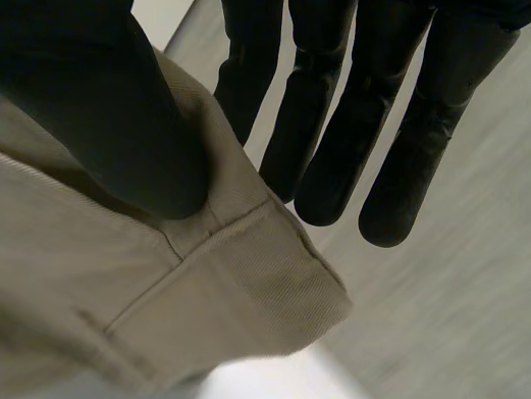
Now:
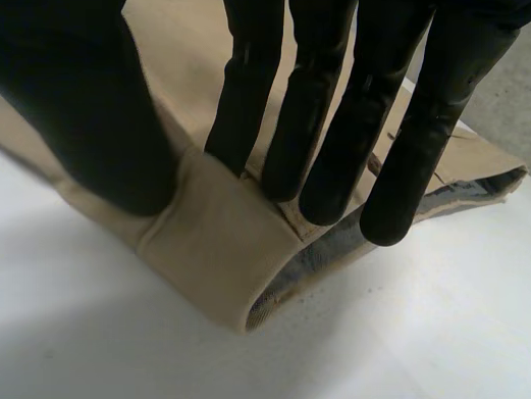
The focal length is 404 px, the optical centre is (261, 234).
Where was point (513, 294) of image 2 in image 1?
out of view
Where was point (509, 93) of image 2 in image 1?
[344, 326]
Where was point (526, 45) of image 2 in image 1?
[355, 290]
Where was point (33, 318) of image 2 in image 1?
out of view
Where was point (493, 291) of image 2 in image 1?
out of view
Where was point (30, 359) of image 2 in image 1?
out of view
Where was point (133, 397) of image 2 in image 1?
out of view
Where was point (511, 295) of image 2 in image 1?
out of view
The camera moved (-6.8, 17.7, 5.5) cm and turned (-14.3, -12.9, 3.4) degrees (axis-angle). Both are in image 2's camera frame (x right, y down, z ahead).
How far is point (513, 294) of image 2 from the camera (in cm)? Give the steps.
In image 1: out of view, so can't triangulate
Depth ~ 30.2 cm
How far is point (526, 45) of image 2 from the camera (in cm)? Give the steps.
In image 1: (355, 290)
Lens distortion: small
With the camera's turn undone = (355, 290) rotated by (14.3, 12.9, -3.4) degrees = (459, 180)
Shift in y = 180 - 45 = 135 px
Pixels from centre = 180 - 234 = -54 px
Depth = (focal length * move down - pixels from centre * move ahead) / shift = (404 * 17.7 - (-54) * 5.5) / 135 = (7150.8 - (-297)) / 135 = 7447.8 / 135 = 55.2 cm
